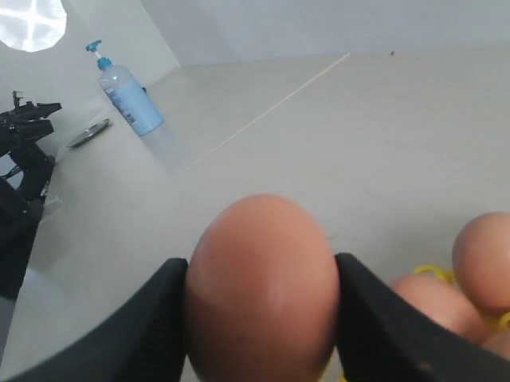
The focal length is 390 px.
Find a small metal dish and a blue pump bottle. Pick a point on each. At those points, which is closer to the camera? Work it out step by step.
Small metal dish: pixel (88, 134), depth ≈ 157.6 cm
Blue pump bottle: pixel (127, 100), depth ≈ 105.2 cm
Depths: 105.2 < 157.6
Answer: blue pump bottle
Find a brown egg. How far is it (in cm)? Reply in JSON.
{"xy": [261, 290], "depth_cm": 8.7}
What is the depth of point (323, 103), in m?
0.61
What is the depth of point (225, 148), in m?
0.67
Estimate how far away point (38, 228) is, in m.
0.84
